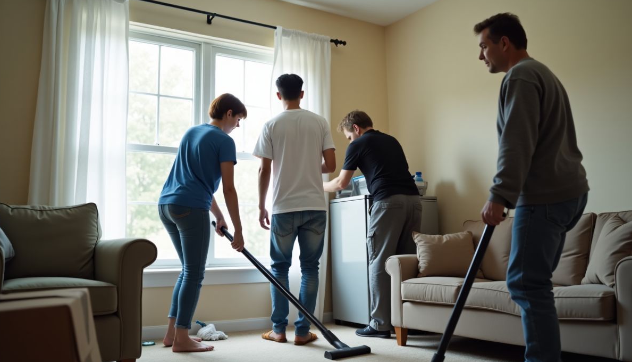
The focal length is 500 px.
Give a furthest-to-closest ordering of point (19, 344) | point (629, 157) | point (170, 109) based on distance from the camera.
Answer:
1. point (170, 109)
2. point (629, 157)
3. point (19, 344)

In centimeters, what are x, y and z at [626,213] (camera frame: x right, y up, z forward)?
(170, -18, 273)

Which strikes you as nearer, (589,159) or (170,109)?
(589,159)

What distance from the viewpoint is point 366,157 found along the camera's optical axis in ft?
11.5

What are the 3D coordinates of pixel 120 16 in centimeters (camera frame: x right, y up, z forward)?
(-138, 115, 357)

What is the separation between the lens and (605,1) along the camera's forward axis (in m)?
3.13

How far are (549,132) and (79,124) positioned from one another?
287 centimetres

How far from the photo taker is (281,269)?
3.16m

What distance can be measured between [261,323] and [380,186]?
4.74 ft

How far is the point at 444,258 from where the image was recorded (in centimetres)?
315

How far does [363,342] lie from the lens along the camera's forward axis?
3170 millimetres

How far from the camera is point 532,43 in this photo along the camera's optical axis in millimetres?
3554

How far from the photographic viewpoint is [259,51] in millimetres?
4285

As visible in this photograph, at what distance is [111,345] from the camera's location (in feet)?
7.12

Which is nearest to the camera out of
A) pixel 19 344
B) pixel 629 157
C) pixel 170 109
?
pixel 19 344

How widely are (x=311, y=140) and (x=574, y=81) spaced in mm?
1772

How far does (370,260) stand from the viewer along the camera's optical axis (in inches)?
138

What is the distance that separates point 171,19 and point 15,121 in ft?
4.35

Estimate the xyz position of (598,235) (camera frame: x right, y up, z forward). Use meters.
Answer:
(1.54, -0.30, 2.73)

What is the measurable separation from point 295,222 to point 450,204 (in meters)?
1.59

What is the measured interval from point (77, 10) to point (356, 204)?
2.38 meters

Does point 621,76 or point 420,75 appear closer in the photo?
point 621,76

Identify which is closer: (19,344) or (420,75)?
(19,344)
